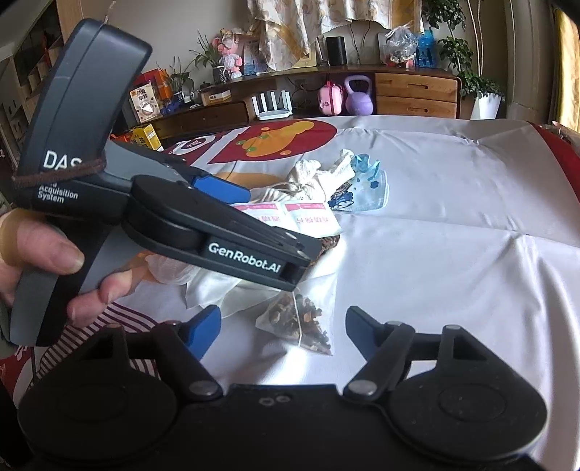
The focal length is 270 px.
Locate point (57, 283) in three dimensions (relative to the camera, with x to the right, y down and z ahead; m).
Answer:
(-0.113, 0.018, 0.099)

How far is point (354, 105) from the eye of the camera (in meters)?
1.424

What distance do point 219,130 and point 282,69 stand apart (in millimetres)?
632

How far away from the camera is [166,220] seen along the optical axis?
0.092 metres

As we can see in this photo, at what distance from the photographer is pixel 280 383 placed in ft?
0.512

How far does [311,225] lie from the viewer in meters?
0.230

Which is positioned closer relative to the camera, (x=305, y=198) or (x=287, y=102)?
(x=305, y=198)

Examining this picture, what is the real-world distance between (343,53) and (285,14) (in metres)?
0.466

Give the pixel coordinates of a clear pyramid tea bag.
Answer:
(301, 319)

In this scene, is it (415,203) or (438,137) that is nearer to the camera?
(415,203)

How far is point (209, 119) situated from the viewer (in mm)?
1746

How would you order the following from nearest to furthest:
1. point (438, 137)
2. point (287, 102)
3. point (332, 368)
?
point (332, 368), point (438, 137), point (287, 102)

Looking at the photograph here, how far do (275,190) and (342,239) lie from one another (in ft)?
0.265

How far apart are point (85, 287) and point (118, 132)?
8.499 ft

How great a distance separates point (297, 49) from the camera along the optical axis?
1.429 meters

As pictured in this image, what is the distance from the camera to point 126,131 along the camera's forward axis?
189.6 centimetres

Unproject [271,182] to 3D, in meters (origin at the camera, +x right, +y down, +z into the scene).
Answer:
(-0.017, -0.088, 0.360)

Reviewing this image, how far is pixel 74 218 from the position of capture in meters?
0.080
